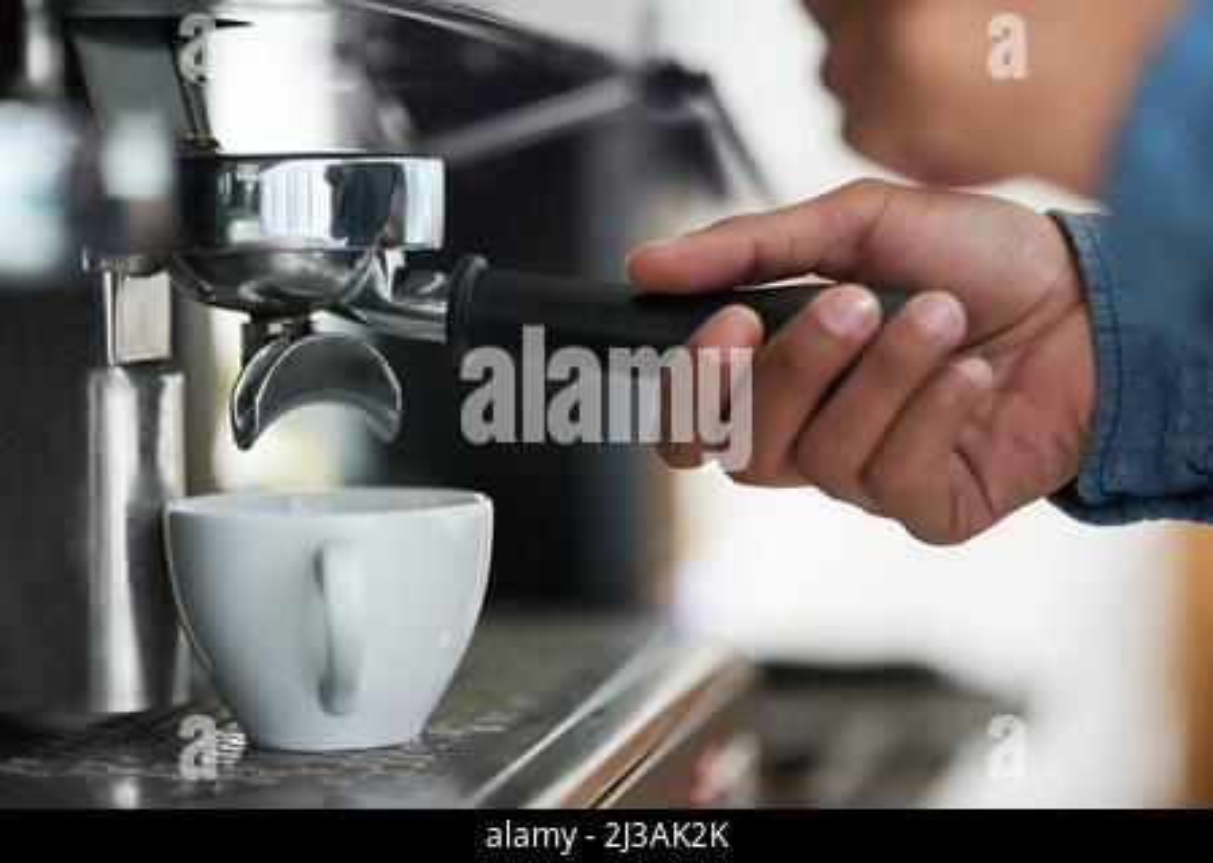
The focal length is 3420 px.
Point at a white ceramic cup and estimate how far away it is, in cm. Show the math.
Position in the image: (330, 608)
Opposite edges: (181, 616), (483, 597)
Size in the image = sqrt((483 - 181)**2 + (616 - 597)**2) = 303 px
Actual size ~ 8.0 cm
Distance from the camera = focal length * actual size / size in the image = 3420 * 8.0 / 303 = 90.3 cm
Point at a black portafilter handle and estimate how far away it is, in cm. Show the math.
Position in the image: (599, 311)
Opposite edges: (448, 311), (896, 311)
Size in the image = 896 - 448 = 448 px
Actual size ~ 11.6 cm
Distance from the camera = focal length * actual size / size in the image = 3420 * 11.6 / 448 = 88.6 cm
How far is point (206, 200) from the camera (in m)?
0.87
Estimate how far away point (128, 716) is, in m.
0.95
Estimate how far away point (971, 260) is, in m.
1.00
